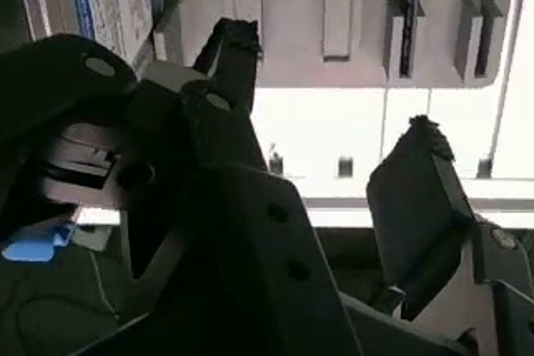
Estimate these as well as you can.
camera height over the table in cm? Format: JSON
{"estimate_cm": 31.7}
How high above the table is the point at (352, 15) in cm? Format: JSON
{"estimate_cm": 1.8}
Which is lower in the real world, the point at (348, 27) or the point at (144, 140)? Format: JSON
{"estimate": "point at (348, 27)"}
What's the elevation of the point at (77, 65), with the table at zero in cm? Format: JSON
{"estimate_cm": 22.6}
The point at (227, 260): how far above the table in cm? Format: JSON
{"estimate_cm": 25.5}
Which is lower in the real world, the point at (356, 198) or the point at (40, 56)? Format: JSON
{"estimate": "point at (356, 198)"}
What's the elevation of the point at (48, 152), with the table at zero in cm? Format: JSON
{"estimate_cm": 23.4}
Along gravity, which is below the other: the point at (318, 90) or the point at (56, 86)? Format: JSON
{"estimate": "point at (318, 90)"}
